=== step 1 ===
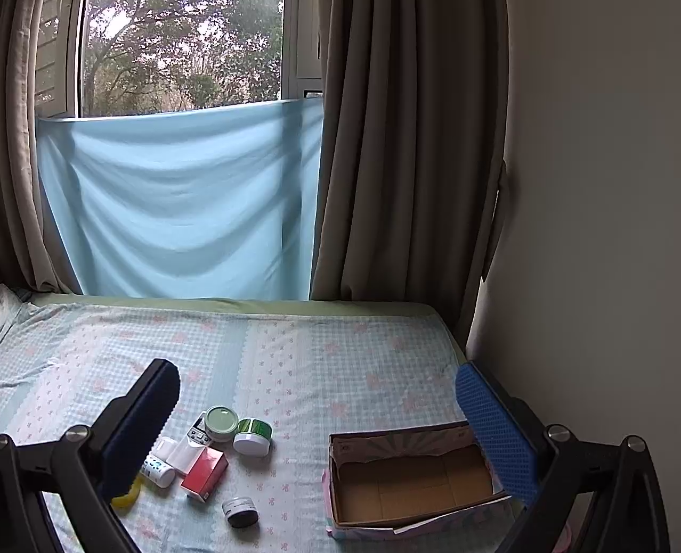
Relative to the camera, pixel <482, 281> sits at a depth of 1075 millimeters.
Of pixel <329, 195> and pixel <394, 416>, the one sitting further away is pixel <329, 195>.
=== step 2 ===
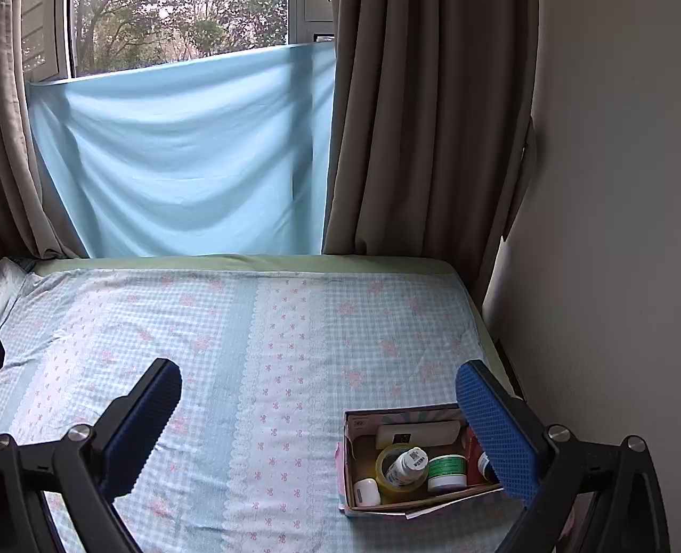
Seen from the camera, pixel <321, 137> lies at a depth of 969 millimeters.
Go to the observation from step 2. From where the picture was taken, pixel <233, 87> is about 833 millimeters away.
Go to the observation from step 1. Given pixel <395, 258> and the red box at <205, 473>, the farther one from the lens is pixel <395, 258>.
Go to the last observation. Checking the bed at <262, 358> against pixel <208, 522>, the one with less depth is pixel <208, 522>.
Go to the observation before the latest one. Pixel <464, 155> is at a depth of 855 millimeters.
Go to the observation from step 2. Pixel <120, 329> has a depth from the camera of 703 millimeters.
